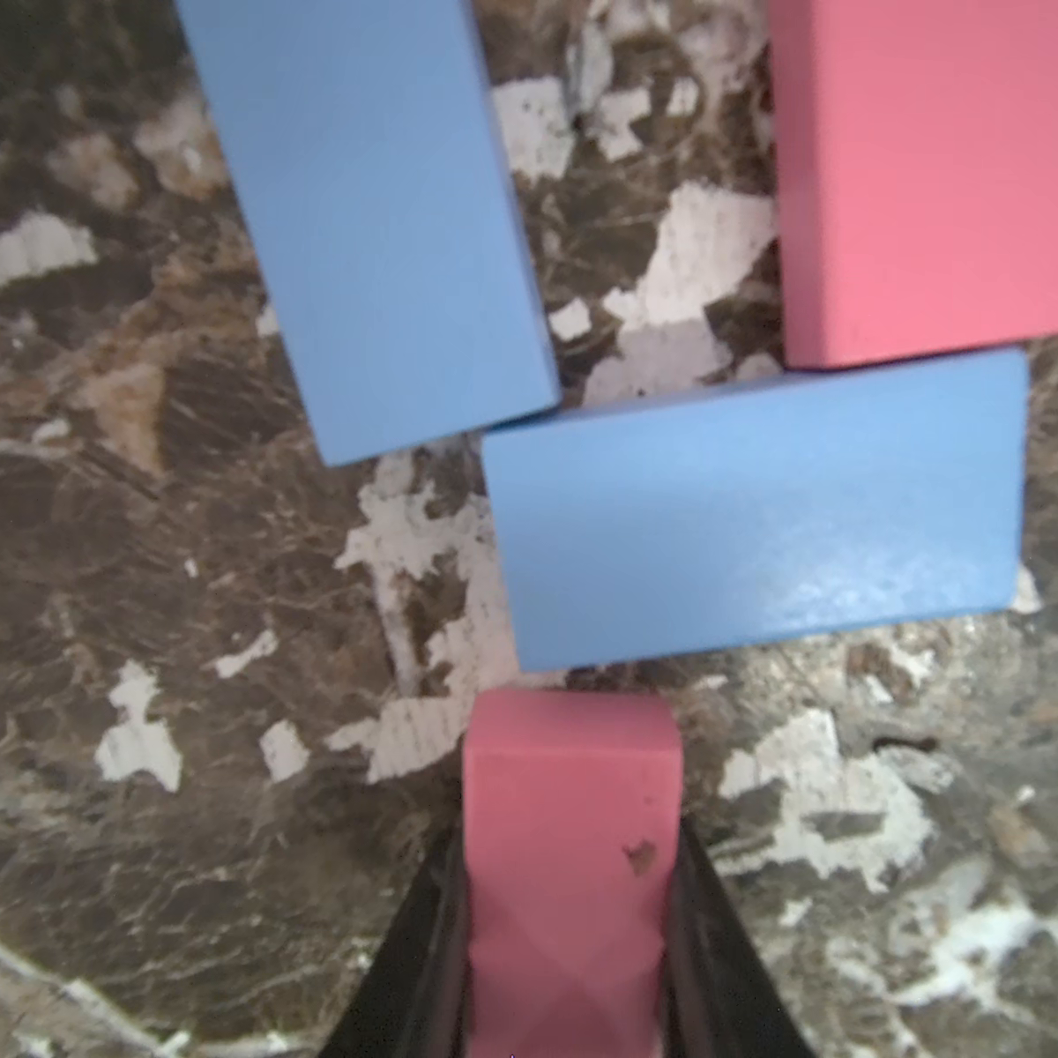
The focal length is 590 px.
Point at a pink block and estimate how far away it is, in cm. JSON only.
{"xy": [571, 762], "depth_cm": 7.9}
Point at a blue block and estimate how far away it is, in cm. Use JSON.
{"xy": [348, 90], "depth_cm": 5.8}
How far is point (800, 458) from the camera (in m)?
0.065
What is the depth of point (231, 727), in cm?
9.4
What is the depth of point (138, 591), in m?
0.089
